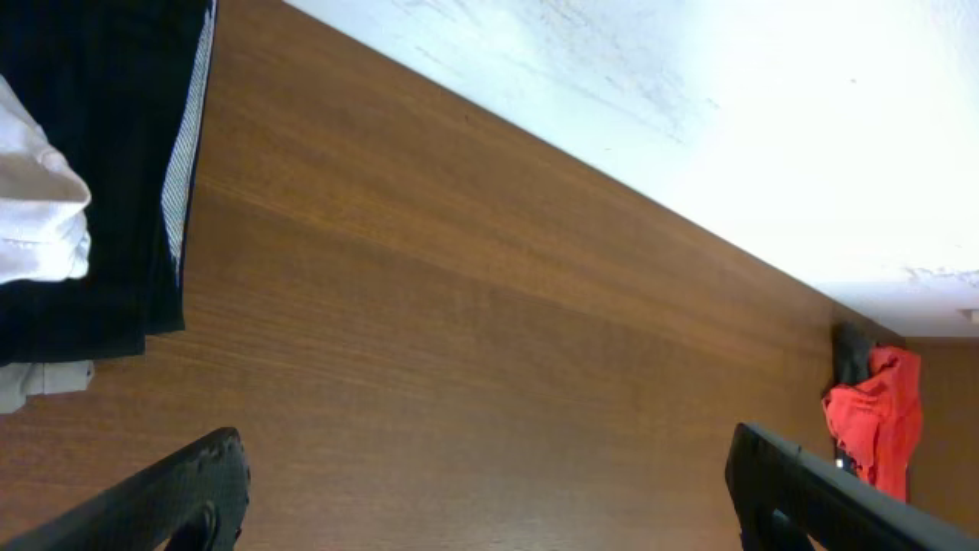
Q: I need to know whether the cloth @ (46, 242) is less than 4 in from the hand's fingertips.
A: no
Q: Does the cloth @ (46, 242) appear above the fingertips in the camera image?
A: yes
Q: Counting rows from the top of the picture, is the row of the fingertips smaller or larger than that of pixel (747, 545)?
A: smaller
